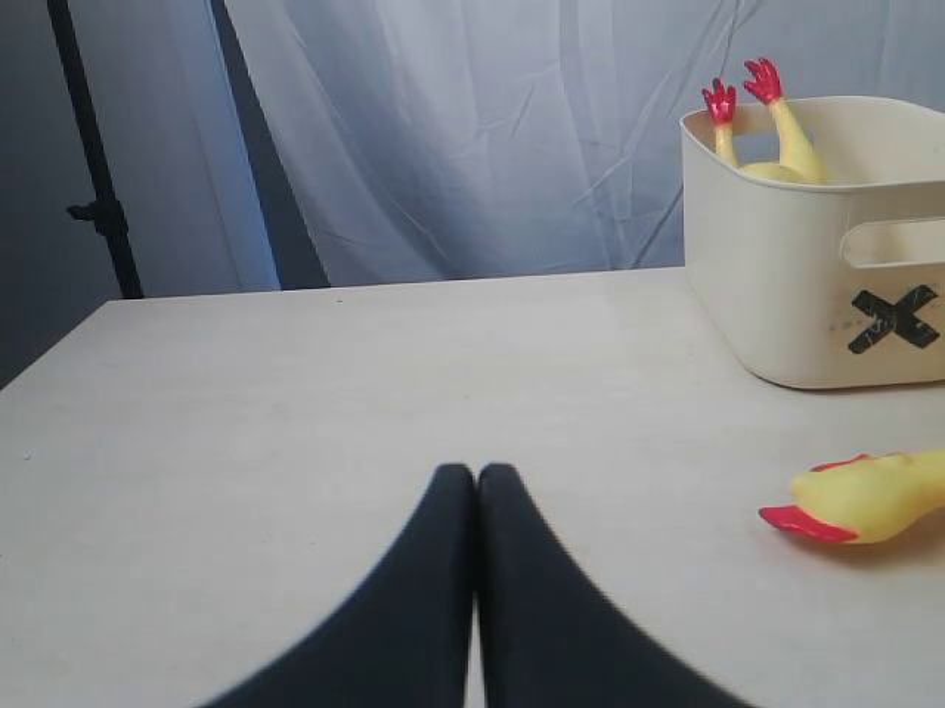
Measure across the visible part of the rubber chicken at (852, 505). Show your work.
Physical span ≈ 4.2 cm
Opposite edges: (850, 461), (855, 544)
Span in pixels = √((855 - 850)² + (544 - 461)²) = 83 px
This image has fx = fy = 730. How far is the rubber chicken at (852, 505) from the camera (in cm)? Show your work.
Depth = focal length · physical span / span in pixels = 730 · 4.2 / 83 = 36.9 cm
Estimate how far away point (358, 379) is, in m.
0.57
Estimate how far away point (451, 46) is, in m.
0.79
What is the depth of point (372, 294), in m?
0.72
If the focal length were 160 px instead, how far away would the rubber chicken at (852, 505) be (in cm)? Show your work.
Depth = focal length · physical span / span in pixels = 160 · 4.2 / 83 = 8.1 cm
